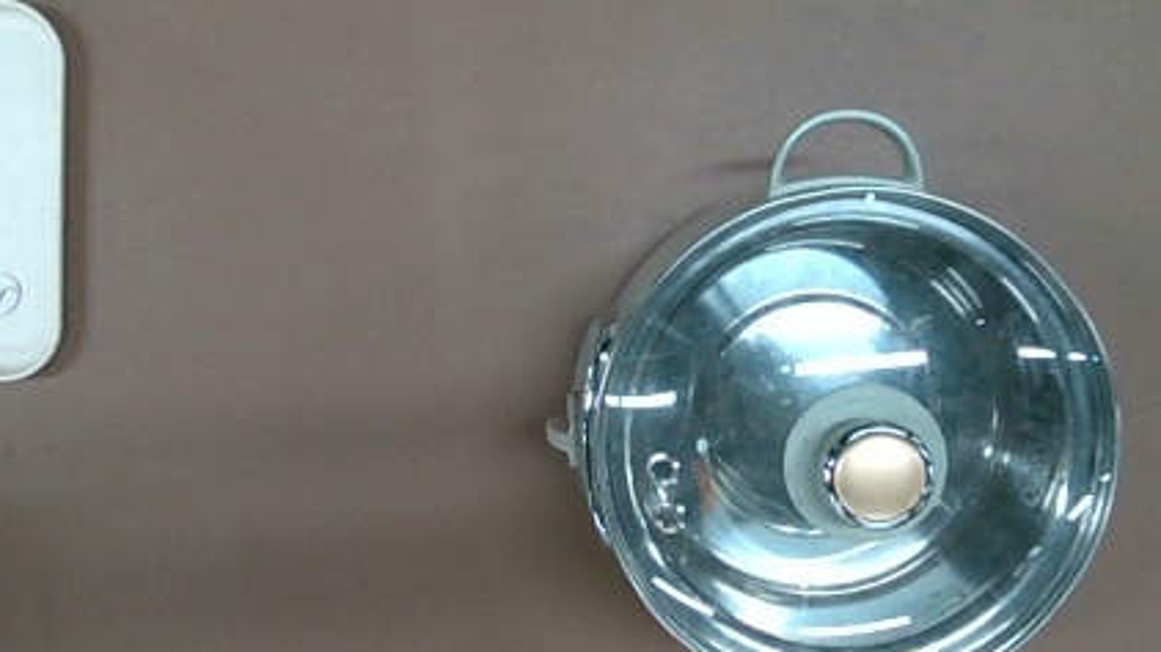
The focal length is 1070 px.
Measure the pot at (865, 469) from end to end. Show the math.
True span ≈ 25.4 cm
Opposite edges: (660, 250), (1038, 628)
Span in the image = √((1038 − 660)² + (628 − 250)²) = 535 px
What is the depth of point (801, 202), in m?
0.49
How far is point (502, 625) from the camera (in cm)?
64.1
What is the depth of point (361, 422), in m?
0.63
